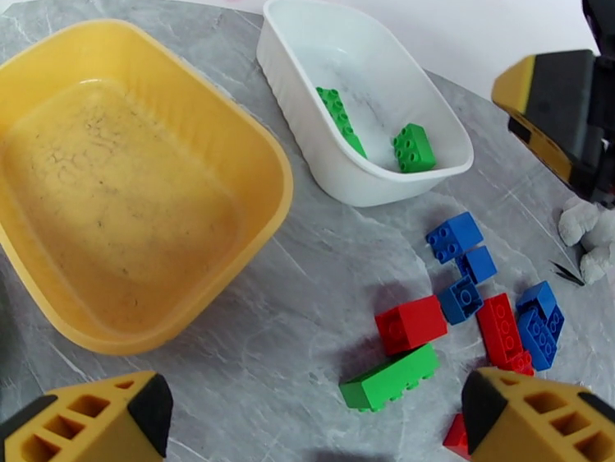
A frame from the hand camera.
Which gripper side, left or right, should face the legos for a sideways push, as the camera sees it? Right.
Which border of the image, right or left, is farther from the legos? Left.
Would a gripper entering from the left border of the photo reach the yellow dish @ (123, 172) sooner than one entering from the right border? Yes.
If the robot grabbed at the view's centre and missed the yellow dish @ (123, 172), which way should the next attempt move, right or left? Left.
